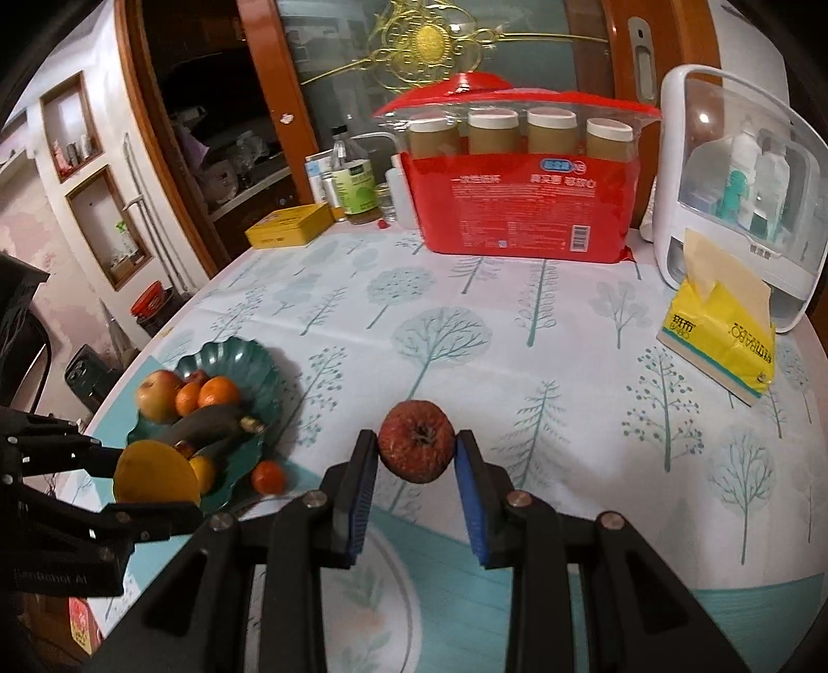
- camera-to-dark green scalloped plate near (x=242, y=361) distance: 327 millimetres
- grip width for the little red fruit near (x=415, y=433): 28 millimetres
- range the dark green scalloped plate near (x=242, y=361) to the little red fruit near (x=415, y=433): 295 millimetres
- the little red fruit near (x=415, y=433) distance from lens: 109 millimetres
